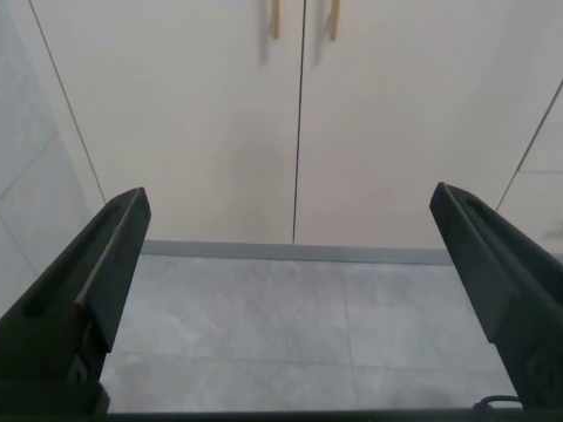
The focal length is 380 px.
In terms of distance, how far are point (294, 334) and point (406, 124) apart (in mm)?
507

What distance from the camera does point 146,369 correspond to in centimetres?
78.6

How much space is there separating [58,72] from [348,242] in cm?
67.7

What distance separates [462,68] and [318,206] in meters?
0.368

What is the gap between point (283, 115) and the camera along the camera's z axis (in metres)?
0.679

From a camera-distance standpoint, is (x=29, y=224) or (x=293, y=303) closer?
(x=29, y=224)

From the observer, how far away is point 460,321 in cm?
90.5

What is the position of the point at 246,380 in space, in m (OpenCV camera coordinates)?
(-0.073, 0.353, 0.783)

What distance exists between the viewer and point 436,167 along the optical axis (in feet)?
2.461

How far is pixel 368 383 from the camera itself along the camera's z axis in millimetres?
792

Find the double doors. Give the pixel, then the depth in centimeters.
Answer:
(299, 106), 66.6 centimeters

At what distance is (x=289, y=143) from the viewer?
2.359 feet

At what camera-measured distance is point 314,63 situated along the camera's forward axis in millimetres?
616

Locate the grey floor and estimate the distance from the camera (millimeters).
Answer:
(277, 328), 874 millimeters

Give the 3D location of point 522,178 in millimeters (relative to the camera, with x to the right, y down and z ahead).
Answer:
(473, -63, 767)

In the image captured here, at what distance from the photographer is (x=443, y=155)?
0.731 meters

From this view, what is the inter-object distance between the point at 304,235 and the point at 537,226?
1.688ft

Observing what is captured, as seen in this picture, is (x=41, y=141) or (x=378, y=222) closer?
(x=41, y=141)
